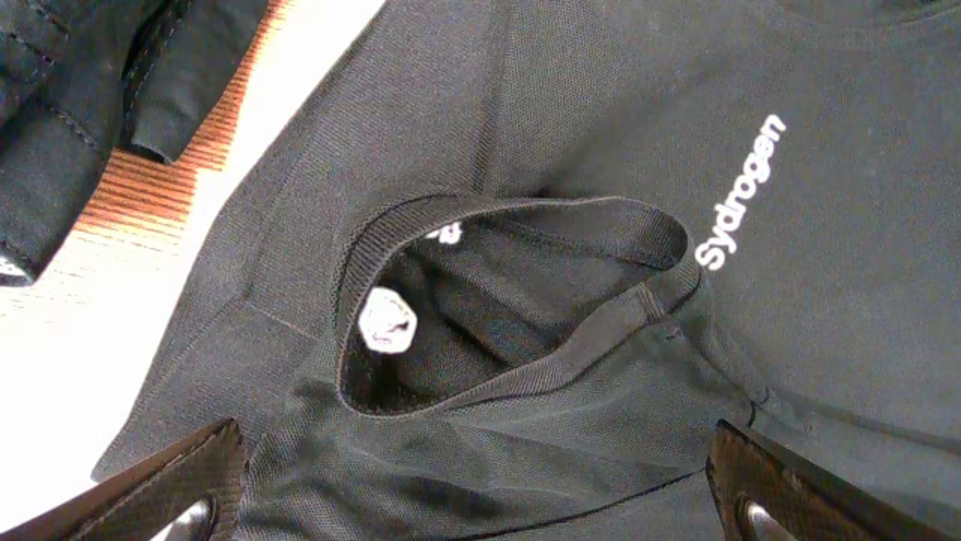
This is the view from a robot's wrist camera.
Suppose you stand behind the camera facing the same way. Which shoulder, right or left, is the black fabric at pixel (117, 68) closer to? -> left
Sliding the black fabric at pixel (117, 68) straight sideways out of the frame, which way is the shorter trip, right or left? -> left
